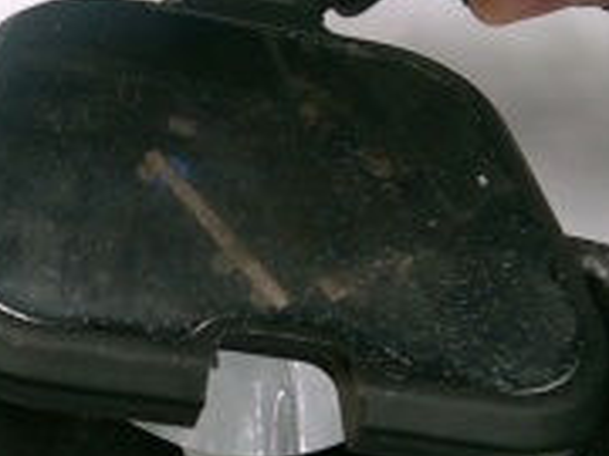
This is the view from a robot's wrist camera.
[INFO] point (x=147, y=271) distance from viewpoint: 0.071 m
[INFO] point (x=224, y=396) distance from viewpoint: 0.070 m
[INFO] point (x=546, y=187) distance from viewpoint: 0.249 m
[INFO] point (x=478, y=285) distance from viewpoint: 0.082 m
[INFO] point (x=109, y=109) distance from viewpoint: 0.085 m
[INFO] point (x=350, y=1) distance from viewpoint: 0.162 m
